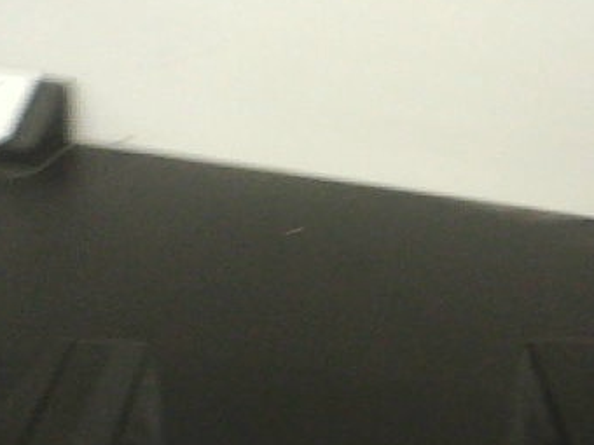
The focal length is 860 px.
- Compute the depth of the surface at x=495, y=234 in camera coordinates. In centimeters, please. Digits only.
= 83.8
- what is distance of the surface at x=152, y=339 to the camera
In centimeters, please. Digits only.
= 64.6
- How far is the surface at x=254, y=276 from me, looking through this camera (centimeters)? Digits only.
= 74.3
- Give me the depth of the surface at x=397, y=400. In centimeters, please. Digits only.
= 61.4
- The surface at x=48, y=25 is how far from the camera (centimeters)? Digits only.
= 92.3
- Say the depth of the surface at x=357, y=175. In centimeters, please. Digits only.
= 93.4
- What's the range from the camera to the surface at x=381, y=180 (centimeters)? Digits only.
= 93.1
